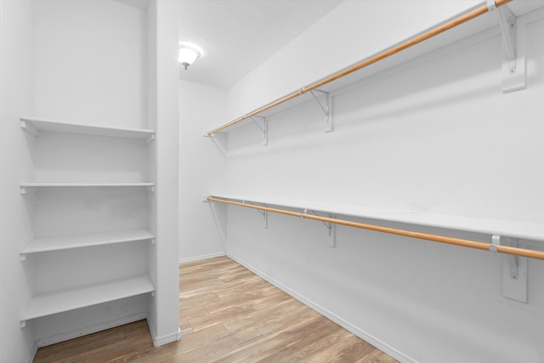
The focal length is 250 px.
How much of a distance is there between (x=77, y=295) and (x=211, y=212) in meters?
2.01

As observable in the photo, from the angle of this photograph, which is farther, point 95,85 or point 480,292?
point 95,85

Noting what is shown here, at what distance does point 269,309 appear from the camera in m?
2.20

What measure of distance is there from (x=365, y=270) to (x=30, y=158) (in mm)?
2357

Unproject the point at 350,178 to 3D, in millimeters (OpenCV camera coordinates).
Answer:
(583, -25, 1868)

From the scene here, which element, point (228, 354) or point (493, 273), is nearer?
point (493, 273)

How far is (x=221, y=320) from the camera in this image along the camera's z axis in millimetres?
2039

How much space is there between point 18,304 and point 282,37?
282cm

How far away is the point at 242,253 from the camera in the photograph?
3357 millimetres

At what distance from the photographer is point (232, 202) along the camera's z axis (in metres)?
2.79

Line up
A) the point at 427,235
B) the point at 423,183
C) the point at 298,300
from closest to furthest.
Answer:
the point at 427,235 < the point at 423,183 < the point at 298,300

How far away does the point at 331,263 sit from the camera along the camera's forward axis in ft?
6.63

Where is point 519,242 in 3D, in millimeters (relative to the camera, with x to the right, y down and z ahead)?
(1023, 253, 1040)

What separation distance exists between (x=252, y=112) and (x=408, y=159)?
1.49 m

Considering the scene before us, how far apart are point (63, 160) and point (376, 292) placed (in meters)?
2.38

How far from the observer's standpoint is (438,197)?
4.50 feet

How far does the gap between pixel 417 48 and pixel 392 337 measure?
5.58 feet

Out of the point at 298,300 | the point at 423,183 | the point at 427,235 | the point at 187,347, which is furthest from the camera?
the point at 298,300

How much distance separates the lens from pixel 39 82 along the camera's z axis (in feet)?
5.75

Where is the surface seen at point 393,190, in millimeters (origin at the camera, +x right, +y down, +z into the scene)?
(766, 54, 1593)

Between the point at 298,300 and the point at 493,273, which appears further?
the point at 298,300

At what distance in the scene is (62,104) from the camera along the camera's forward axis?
1819 millimetres

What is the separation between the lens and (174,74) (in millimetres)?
1773
